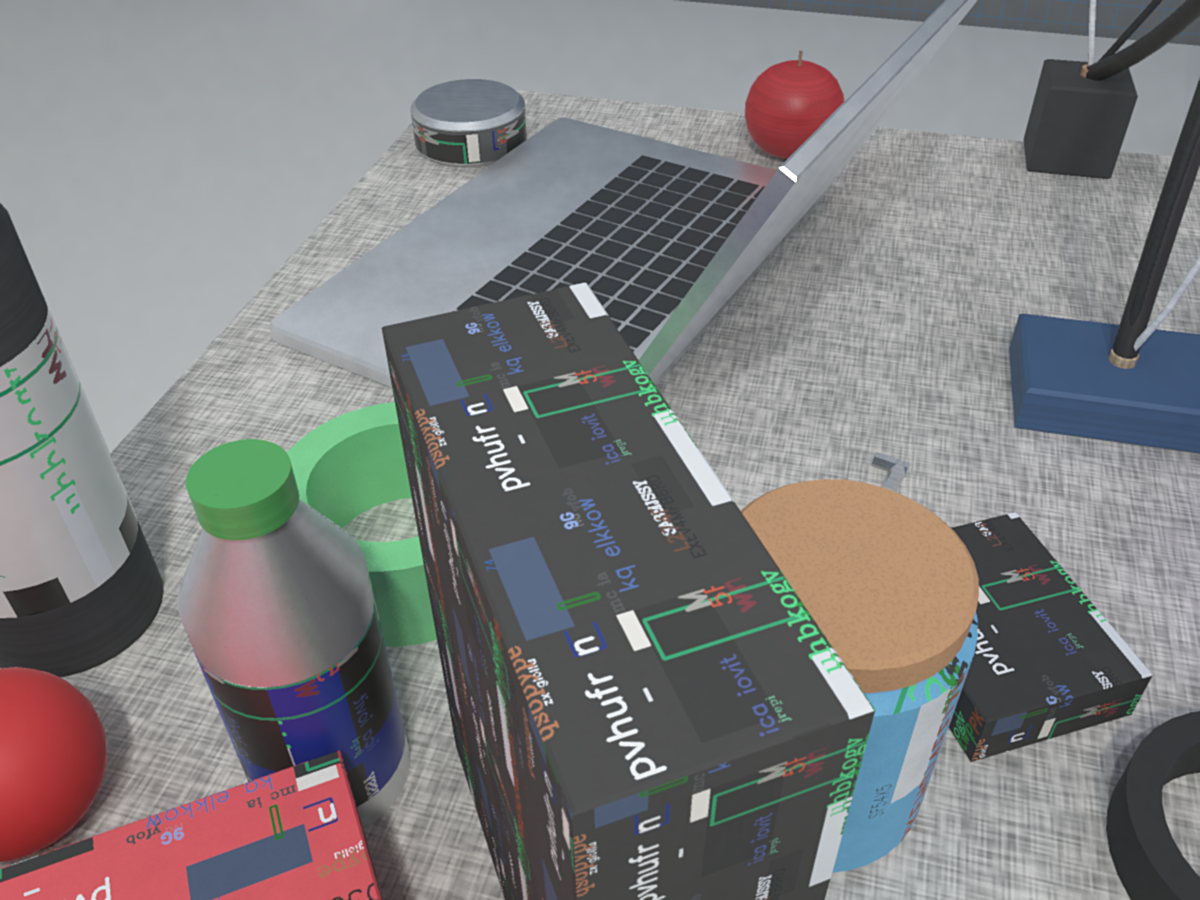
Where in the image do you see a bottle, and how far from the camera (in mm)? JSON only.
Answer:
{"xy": [289, 627], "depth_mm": 325}

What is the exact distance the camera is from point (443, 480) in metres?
0.25

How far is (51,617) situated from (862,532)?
31.8 cm

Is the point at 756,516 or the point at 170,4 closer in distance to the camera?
the point at 756,516

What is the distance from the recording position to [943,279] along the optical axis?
2.213ft

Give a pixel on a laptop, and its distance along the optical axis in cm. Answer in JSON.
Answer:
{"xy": [600, 229], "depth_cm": 70.0}

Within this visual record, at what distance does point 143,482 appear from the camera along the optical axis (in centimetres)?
54.4

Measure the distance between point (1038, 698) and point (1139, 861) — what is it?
2.50 inches

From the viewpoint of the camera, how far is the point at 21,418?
0.38 meters

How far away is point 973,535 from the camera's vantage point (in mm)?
471

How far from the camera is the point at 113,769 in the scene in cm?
42.1

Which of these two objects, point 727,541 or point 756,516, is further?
point 756,516

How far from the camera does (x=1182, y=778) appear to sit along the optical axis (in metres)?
0.41

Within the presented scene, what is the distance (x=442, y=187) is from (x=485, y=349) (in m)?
0.52

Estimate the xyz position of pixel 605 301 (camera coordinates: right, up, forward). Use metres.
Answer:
(0.003, 0.088, 0.638)

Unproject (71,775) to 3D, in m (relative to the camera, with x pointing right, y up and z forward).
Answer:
(-0.183, -0.113, 0.374)

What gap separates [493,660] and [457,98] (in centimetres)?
64.9

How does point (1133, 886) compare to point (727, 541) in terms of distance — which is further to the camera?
point (1133, 886)

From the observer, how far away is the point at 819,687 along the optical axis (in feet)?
0.66
